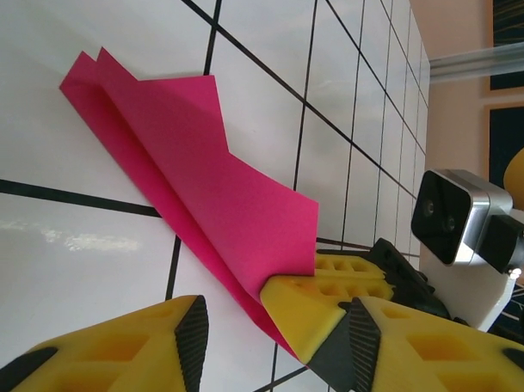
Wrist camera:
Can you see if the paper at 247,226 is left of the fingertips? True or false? True
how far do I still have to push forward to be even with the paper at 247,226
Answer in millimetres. 58mm
